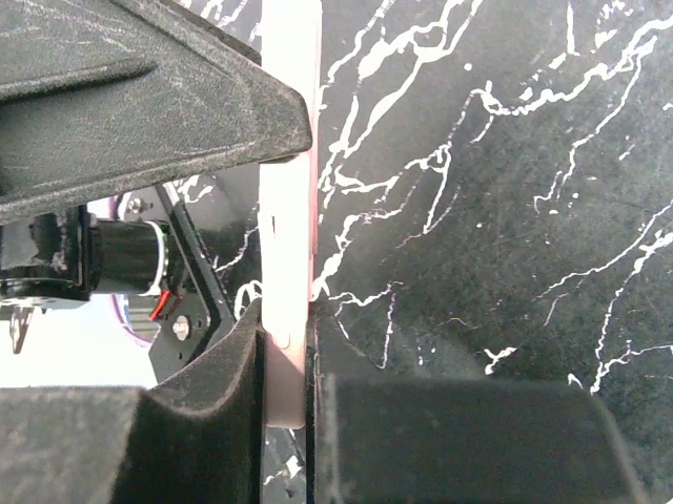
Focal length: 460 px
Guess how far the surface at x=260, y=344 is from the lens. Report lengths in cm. 10.9 centimeters.
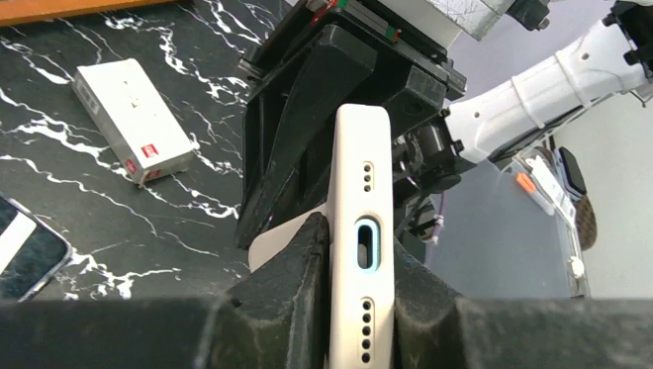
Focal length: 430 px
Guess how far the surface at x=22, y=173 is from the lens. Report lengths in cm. 35.9 centimeters.
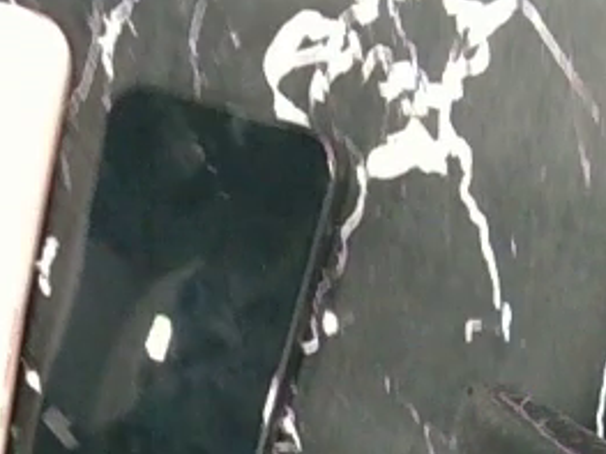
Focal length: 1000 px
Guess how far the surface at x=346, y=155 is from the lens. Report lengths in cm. 24.2 centimeters.
